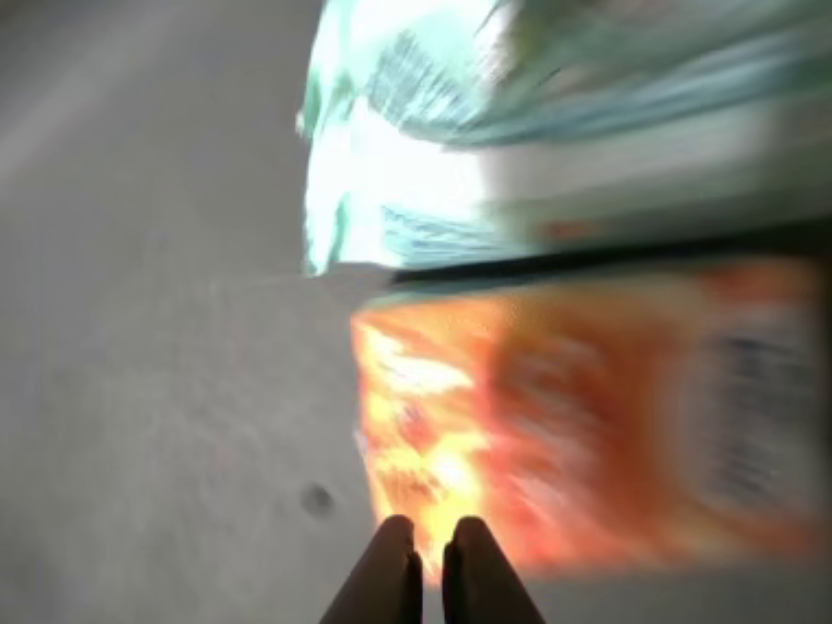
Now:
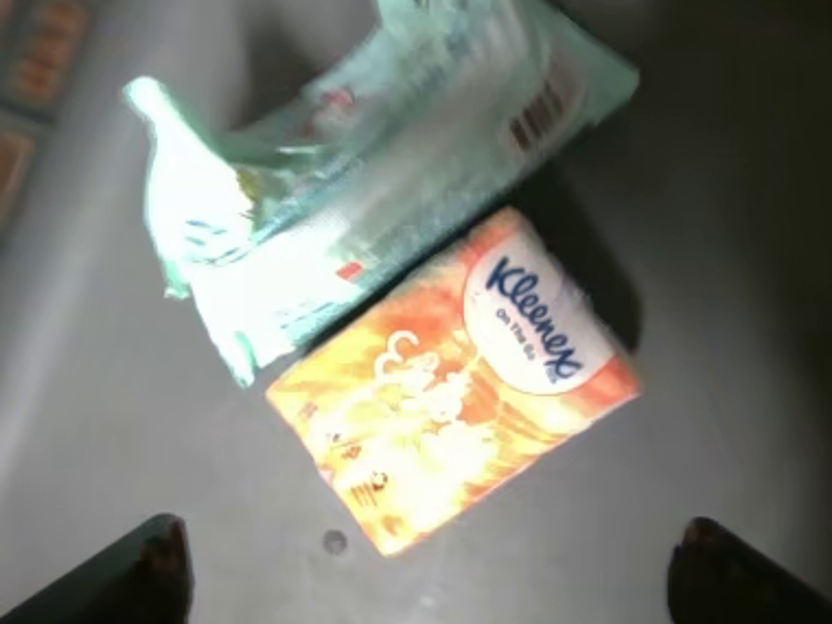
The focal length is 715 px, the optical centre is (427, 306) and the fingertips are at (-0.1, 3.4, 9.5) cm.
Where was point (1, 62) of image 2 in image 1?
out of view
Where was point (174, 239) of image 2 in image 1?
[359, 46]
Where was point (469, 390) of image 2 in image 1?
[604, 448]
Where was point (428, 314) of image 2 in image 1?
[618, 336]
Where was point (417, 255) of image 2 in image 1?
[642, 244]
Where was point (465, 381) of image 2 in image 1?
[608, 435]
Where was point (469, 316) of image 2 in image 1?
[669, 367]
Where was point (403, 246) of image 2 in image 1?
[640, 229]
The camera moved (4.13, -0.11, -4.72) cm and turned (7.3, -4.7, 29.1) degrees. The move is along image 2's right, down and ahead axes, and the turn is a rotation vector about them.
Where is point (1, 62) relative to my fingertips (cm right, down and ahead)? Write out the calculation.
In image 1: out of view, so can't triangulate
Depth ≈ 16.1 cm
Right of the camera ≈ -9.7 cm
Down from the camera ≈ -5.6 cm
From the fingertips = (right, down, depth) − fingertips = (-9.7, -5.6, 16.1) − (-0.1, 3.4, 9.5) = (-9.6, -9.0, 6.6) cm
If I closed now, would that point be between the fingertips? no
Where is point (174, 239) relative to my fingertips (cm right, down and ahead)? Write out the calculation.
In image 1: (359, 46)
Lens distortion: small
Corrected for the turn = (359, 46) rotated by (-7.3, 4.7, -29.1) degrees = (326, 192)
Shift in x = 326 − 174 = 152 px
Pixels from centre = 326 − 427 = -101 px
Depth = (focal length × move right − pixels from centre × move ahead) / shift = (715 × 4.13 − (-101) × (-4.72)) / 152 = (2952.95 − 476.72) / 152 = 2476.23 / 152 = 16.3 cm
Right of the camera = (x − centre x) × depth / focal length = (174 − 427) × 16.3 / 715 = -5.8 cm
Down from the camera = (y − centre y) × depth / focal length = (239 − 306) × 16.3 / 715 = -1.5 cm
From the fingertips = (right, down, depth) − fingertips = (-5.8, -1.5, 16.3) − (-0.1, 3.4, 9.5) = (-5.7, -4.9, 6.8) cm
If I closed now, would that point be between the fingertips? no
